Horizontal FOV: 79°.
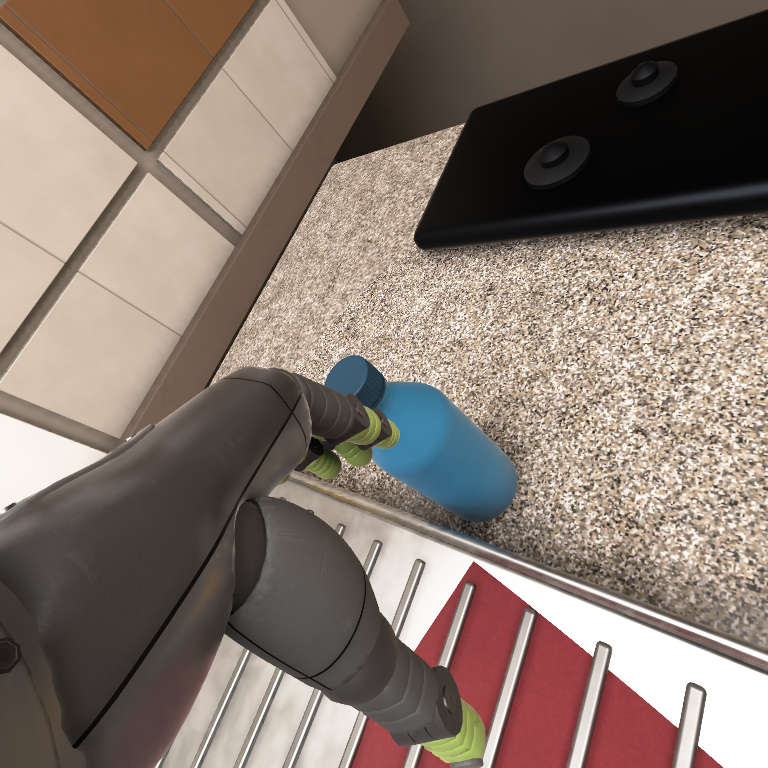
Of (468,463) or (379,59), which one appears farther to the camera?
(379,59)

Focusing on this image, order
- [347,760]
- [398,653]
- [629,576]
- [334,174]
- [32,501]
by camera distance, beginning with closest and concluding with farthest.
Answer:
[32,501]
[398,653]
[629,576]
[347,760]
[334,174]

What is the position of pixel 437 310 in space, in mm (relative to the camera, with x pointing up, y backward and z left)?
(88, -559, -64)

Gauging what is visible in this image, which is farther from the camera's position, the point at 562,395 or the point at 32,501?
the point at 562,395

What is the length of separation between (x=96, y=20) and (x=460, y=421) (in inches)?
35.69

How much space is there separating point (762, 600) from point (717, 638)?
0.07m

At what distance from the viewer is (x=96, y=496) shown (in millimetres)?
76

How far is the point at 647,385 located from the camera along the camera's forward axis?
14.83 inches

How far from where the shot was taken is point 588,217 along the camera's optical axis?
0.46 metres

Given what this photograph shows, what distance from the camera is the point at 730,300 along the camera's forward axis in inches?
14.63

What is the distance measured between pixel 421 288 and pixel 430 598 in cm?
36.6

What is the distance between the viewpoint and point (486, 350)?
48.8cm

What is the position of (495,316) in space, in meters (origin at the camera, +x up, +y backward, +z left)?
(0.073, -0.503, -0.121)

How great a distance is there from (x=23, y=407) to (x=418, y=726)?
85.3 centimetres

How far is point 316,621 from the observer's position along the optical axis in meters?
0.10

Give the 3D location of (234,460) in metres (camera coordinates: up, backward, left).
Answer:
(-0.016, -0.098, 0.032)

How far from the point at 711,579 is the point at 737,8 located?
1845 millimetres

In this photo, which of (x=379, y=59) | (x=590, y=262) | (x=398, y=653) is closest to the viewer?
(x=398, y=653)

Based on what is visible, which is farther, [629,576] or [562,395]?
[562,395]

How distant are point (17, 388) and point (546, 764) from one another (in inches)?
32.75

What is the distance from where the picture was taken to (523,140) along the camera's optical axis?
0.56 m

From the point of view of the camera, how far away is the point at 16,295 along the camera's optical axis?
2.331ft

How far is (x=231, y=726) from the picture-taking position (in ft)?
1.44
